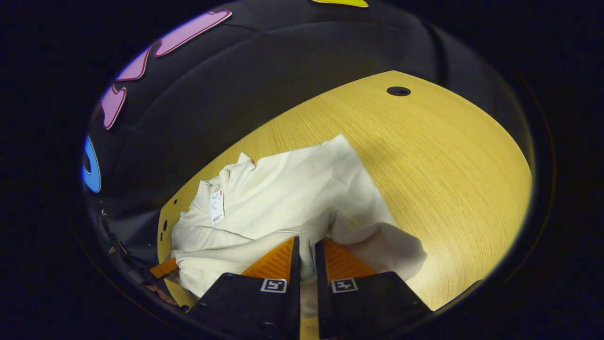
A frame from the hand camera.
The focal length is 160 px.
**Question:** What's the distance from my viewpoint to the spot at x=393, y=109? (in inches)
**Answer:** 8.4

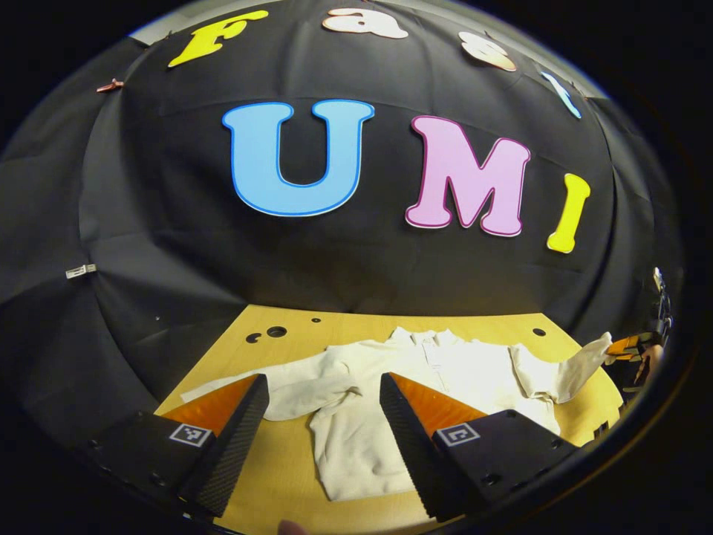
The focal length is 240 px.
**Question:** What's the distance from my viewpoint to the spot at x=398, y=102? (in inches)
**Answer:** 16.0

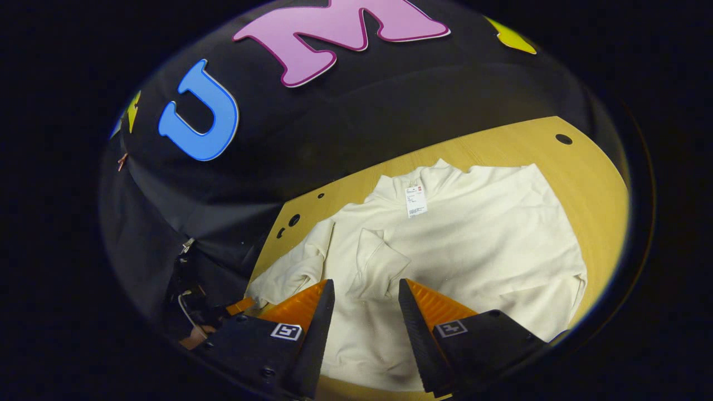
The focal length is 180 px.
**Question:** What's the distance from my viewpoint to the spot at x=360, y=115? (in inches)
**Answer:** 13.7

